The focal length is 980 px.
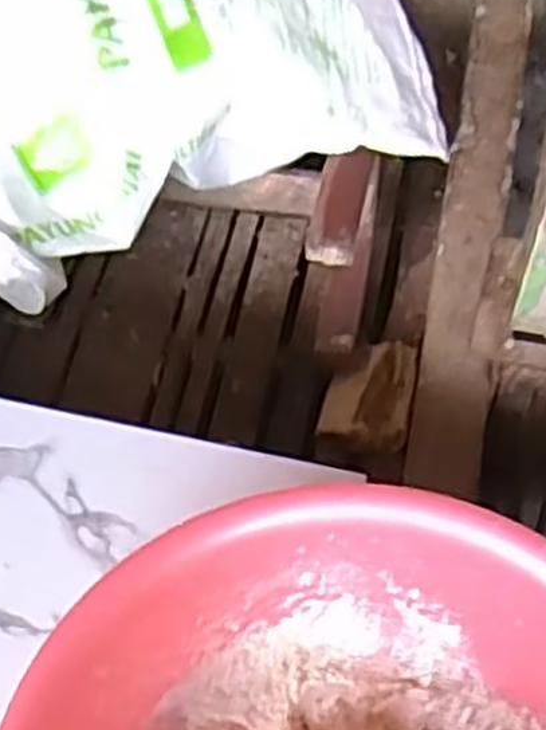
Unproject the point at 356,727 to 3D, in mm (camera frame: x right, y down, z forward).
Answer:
(56, 244, 636)

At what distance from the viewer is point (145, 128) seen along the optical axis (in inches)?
44.48

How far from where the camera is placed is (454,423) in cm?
105.7

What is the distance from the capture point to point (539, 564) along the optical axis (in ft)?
1.96

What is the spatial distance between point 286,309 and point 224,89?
0.33 m

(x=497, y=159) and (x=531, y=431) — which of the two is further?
(x=497, y=159)

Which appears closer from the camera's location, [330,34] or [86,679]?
[86,679]

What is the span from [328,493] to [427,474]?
42.9 cm

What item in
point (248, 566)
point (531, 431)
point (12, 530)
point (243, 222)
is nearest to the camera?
point (248, 566)

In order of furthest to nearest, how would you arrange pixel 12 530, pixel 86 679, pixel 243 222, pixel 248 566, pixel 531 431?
pixel 243 222 > pixel 531 431 > pixel 12 530 > pixel 248 566 > pixel 86 679

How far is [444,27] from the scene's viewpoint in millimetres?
1566

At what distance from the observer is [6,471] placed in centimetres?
77.4

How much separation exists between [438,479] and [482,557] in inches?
16.72

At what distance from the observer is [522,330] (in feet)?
3.39

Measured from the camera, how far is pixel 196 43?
3.656 feet

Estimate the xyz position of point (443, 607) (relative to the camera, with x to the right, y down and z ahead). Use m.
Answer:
(0.115, 0.162, 0.644)

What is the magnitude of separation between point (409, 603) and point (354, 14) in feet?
2.54

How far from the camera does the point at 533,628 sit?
61.0cm

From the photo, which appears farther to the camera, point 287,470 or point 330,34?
point 330,34

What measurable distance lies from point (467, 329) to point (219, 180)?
34.6 centimetres

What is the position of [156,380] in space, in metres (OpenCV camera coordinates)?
(-0.152, 0.023, 1.296)

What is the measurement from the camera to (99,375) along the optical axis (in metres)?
1.30

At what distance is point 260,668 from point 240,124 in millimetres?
696
